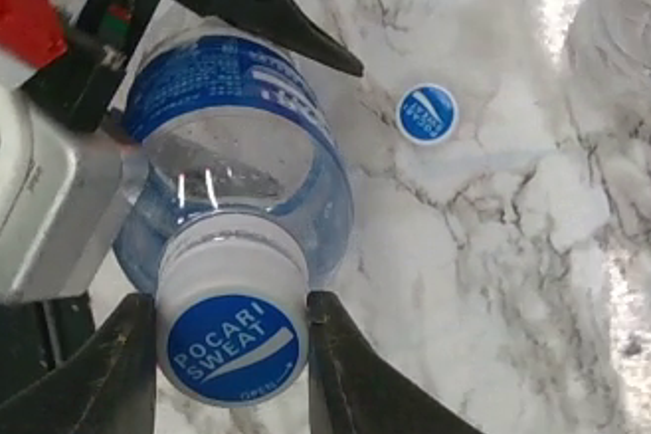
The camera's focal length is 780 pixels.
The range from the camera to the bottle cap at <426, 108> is 14.1 in.
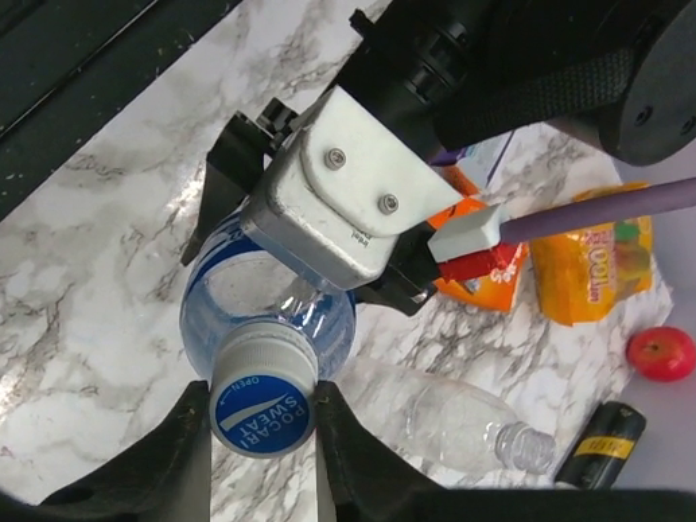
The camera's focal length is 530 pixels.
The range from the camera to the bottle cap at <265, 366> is 5.2 in.
